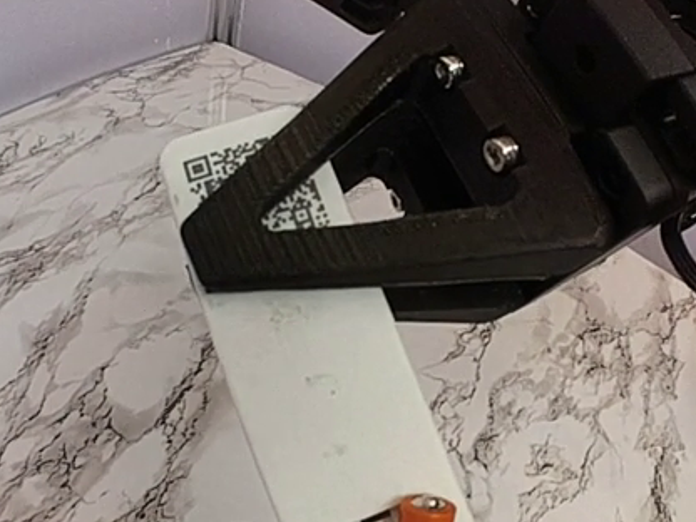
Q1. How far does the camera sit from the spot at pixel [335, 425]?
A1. Maybe 10.1 centimetres.

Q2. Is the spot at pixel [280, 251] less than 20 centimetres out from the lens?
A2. Yes

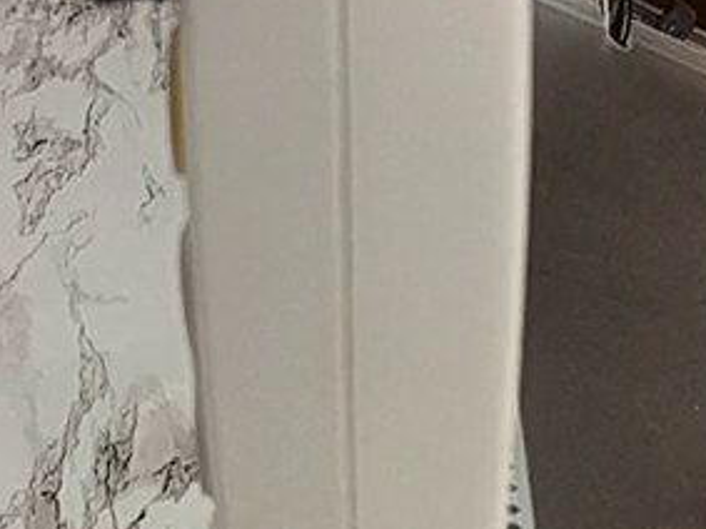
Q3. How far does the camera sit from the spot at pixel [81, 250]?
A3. Maybe 36.1 centimetres.

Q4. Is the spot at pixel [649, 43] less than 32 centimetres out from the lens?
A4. No

